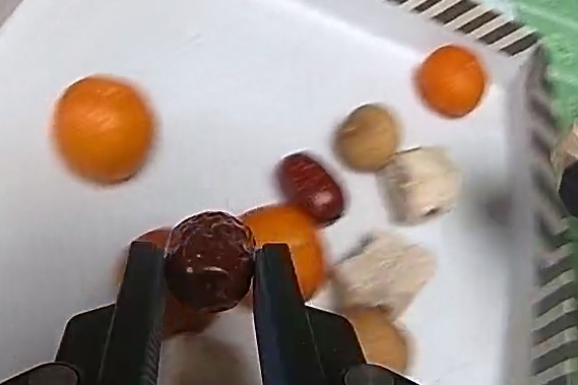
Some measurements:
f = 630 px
- Is the list [the brown round fruit @ <367, 141>, the orange @ <102, 127>] already sorted by image x from smallest to largest, with x growing rightward?
= no
- A tray lid slides in from the camera's right side. Which is hidden last: the brown round fruit @ <367, 141> or the orange @ <102, 127>?
= the orange
